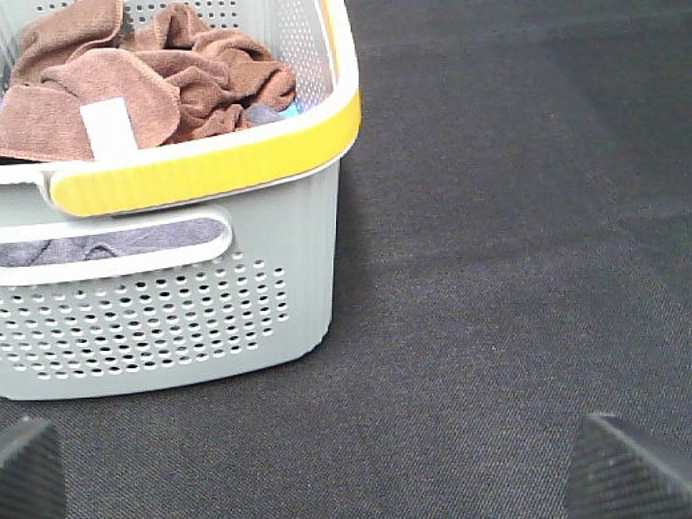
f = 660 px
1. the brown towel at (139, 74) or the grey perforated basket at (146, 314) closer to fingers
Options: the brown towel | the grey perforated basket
the grey perforated basket
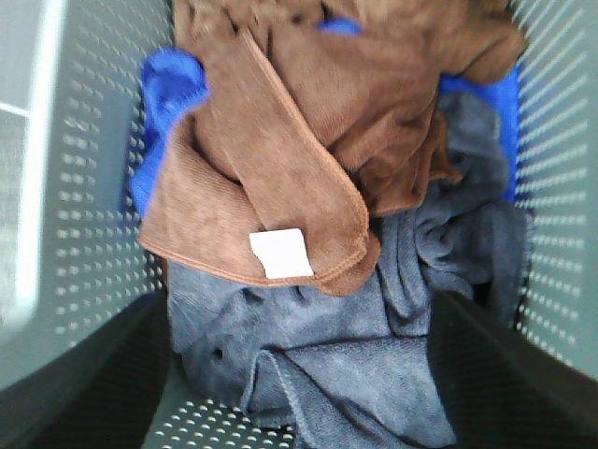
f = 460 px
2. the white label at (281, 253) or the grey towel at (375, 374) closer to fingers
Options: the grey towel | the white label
the white label
